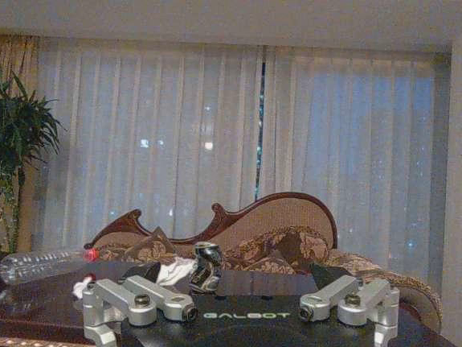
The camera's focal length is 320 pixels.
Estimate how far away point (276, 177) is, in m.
2.814
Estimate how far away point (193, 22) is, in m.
2.318
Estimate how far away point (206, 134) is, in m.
2.810
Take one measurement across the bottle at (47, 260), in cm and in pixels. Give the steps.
Real size ≈ 5.4 cm
Edge pixels: (46, 251), (51, 276)
Size in pixels = √((51 − 46)² + (276 − 251)²) = 25 px
